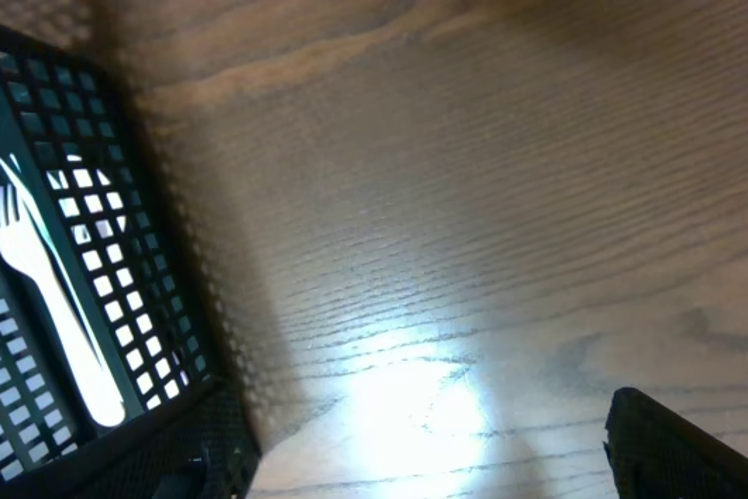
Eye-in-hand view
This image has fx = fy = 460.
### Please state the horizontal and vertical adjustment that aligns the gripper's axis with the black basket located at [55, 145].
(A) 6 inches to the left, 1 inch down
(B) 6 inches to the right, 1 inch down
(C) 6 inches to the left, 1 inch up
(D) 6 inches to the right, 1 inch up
(C)

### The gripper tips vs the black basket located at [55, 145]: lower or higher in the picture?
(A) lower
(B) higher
(A)

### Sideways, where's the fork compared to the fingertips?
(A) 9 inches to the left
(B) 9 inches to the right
(A)

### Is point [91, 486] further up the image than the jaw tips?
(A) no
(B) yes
(A)

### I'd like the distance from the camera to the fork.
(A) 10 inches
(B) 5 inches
(A)

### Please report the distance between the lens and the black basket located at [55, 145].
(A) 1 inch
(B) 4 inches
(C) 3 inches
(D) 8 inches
(D)

